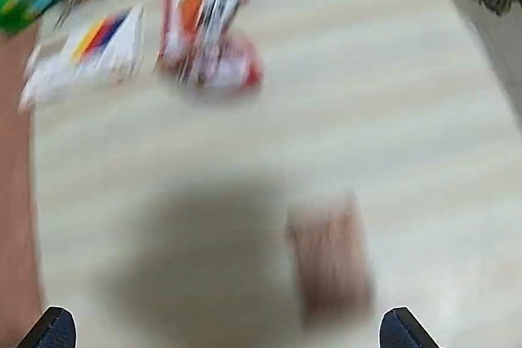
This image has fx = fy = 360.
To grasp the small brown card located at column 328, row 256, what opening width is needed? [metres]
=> 0.054 metres
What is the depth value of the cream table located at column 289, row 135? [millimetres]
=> 285 millimetres
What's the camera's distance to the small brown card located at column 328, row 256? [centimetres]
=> 26.0 centimetres
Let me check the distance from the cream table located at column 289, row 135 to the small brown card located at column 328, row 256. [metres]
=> 0.101 metres
